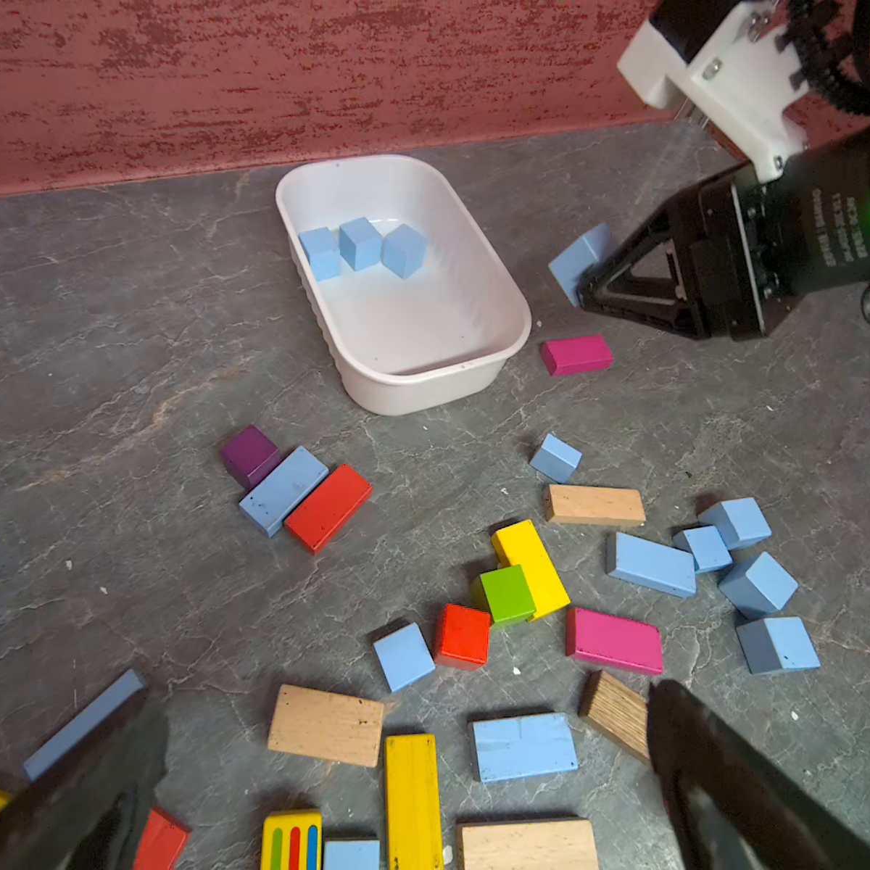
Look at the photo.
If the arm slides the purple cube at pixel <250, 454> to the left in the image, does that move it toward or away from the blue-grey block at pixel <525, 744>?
Away from.
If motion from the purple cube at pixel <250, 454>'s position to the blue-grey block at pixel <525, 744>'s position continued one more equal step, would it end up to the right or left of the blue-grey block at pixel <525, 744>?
Right.
